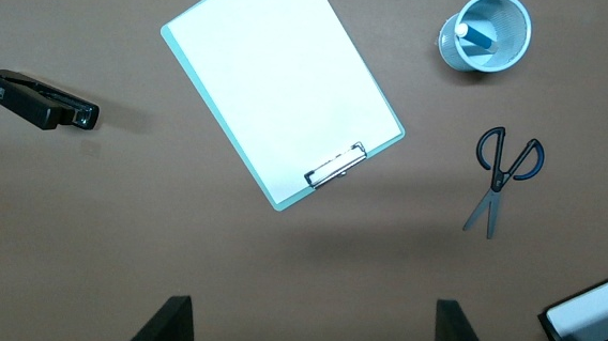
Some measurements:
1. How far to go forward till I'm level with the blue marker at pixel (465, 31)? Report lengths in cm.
Depth-wise, along the approach, the blue marker at pixel (465, 31) lies in front of the fingers by 31.7 centimeters.
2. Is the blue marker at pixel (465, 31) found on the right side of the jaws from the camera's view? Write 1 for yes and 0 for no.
1
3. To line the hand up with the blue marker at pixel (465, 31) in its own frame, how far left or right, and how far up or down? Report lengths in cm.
The alignment correction needed for the blue marker at pixel (465, 31) in gripper coordinates is 14.8 centimeters right and 16.6 centimeters up.
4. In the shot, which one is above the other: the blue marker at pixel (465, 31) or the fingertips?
The blue marker at pixel (465, 31) appears above the fingertips in the shot.
